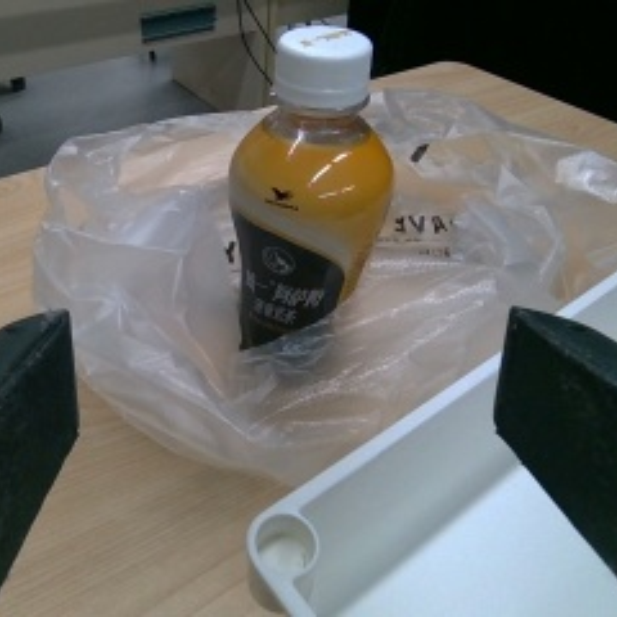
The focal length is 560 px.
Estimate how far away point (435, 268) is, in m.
0.20
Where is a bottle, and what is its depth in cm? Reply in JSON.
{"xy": [307, 181], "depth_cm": 17.9}
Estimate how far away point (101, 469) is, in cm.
24.9
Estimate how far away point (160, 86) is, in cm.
202.3
